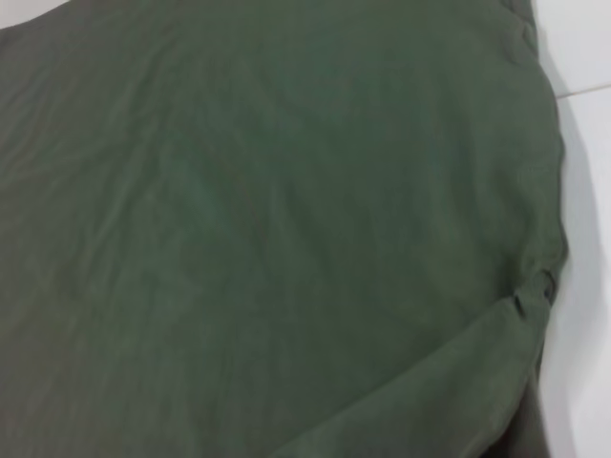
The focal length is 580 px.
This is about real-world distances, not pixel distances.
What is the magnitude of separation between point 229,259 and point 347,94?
12.5cm

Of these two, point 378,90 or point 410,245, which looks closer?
point 410,245

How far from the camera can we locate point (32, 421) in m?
0.315

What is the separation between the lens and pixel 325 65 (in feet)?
1.247

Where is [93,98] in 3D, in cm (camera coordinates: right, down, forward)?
(-18.3, -11.1, 49.0)

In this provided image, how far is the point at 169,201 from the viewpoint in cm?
37.0

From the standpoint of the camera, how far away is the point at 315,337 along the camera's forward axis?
268mm

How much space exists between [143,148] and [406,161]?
0.206 meters

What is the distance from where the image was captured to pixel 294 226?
12.27 inches

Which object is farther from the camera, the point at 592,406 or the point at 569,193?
the point at 569,193

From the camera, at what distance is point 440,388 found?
0.735 ft

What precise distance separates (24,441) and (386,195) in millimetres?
231

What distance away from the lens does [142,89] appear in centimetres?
46.4

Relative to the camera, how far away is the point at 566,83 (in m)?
0.288

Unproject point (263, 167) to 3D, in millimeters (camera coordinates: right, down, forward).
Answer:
(-29, -38, 350)

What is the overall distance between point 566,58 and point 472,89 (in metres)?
0.047

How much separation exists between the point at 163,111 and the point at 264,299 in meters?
0.207

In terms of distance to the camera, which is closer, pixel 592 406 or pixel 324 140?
pixel 592 406

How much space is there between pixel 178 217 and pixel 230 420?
14.2 centimetres

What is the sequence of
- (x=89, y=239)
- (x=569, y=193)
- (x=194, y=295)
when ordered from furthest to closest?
(x=89, y=239) > (x=194, y=295) > (x=569, y=193)

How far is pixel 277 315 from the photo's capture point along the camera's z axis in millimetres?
284

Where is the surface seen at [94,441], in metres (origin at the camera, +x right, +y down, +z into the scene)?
(-0.107, 0.104, 0.289)

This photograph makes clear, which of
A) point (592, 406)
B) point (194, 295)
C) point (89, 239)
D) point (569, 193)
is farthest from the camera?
point (89, 239)
